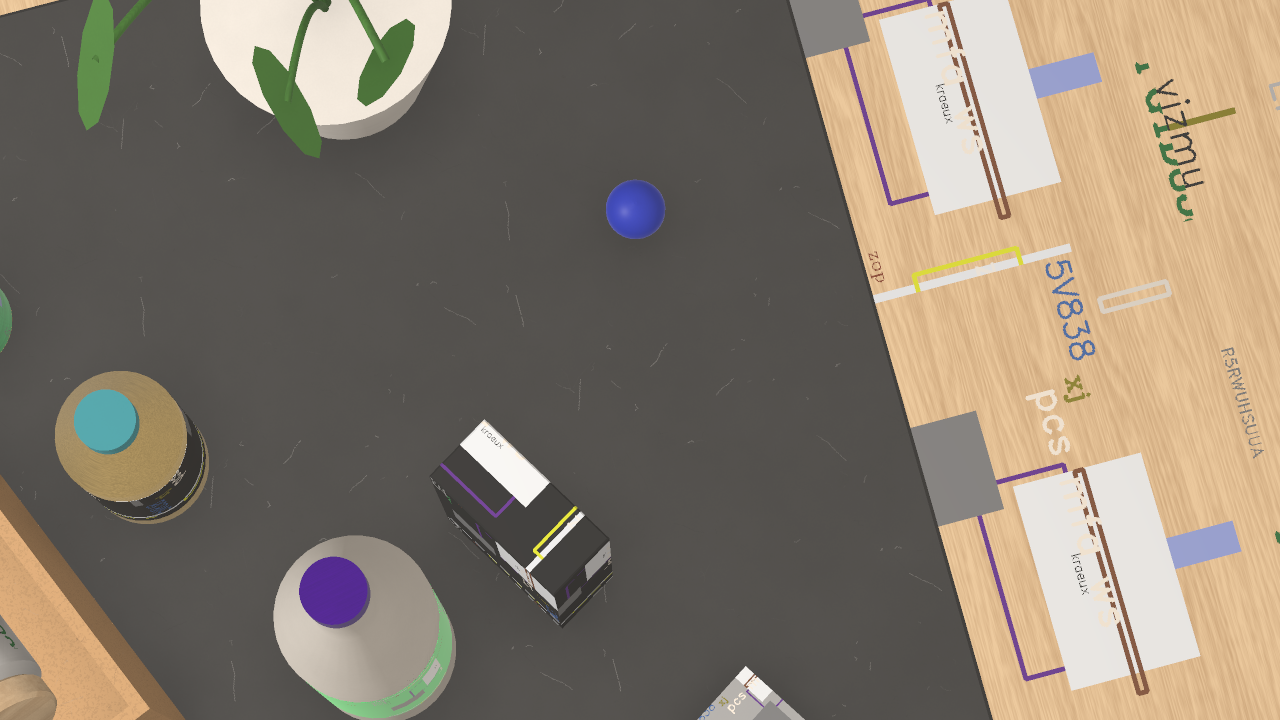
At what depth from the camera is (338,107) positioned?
1.804 m

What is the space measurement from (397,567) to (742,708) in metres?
0.260

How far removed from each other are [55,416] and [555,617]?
288 mm

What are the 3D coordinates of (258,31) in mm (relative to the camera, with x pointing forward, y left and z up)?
(1811, 192, 165)

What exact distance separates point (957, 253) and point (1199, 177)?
20.1cm

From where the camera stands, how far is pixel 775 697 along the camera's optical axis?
1857 mm

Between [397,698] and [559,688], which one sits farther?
[559,688]

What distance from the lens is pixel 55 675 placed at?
1.868 meters

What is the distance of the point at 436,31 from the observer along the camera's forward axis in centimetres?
181.0

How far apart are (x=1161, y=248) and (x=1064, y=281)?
8.1 cm

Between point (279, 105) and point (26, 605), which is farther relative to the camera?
point (26, 605)

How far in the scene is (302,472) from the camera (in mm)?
1889

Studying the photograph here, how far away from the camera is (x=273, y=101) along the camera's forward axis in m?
1.711

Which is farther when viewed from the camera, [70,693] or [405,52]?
[70,693]

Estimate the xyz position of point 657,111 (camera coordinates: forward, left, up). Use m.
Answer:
(1.920, -0.009, 0.132)

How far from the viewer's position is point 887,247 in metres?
2.825

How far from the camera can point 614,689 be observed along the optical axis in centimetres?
186.9
